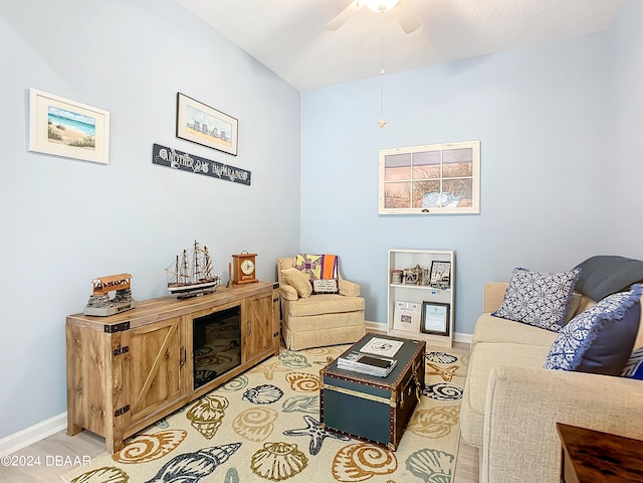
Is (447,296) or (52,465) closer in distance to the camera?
(52,465)

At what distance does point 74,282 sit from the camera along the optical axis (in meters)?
1.95

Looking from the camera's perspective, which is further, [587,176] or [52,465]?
[587,176]

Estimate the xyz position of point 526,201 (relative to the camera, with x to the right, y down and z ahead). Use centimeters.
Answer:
(196, -38, 316)

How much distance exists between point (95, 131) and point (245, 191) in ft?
4.68

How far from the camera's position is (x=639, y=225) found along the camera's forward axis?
2211mm

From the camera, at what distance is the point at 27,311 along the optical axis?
1758 millimetres

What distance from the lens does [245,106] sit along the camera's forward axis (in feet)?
10.7

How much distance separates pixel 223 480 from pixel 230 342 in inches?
41.3

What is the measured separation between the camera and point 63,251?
1.90 metres

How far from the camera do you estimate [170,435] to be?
1.83m

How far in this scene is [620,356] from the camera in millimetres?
1108

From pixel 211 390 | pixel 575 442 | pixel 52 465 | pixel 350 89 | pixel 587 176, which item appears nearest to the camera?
pixel 575 442

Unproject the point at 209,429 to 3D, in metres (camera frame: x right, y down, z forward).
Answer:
(-0.64, 1.07, 1.89)

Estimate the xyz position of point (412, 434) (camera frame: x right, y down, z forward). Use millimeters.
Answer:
(505, 1068, 1843)

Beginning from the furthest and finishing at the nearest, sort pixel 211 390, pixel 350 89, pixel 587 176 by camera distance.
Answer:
pixel 350 89 > pixel 587 176 > pixel 211 390

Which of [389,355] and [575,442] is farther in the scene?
[389,355]

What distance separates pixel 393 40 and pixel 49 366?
3.54m

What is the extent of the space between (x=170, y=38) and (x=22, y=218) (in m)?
1.64

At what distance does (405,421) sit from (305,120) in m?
3.48

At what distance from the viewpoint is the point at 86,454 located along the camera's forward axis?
1692mm

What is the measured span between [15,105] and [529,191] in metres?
3.83

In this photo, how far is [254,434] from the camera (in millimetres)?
1842
